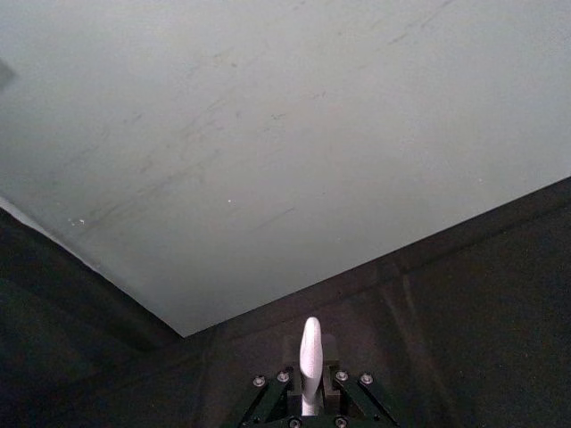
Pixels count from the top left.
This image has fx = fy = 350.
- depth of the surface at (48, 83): 622 millimeters
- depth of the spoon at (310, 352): 141 millimeters
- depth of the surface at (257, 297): 926 millimeters
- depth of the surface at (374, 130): 653 millimeters
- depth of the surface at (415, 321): 343 millimeters
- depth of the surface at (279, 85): 612 millimeters
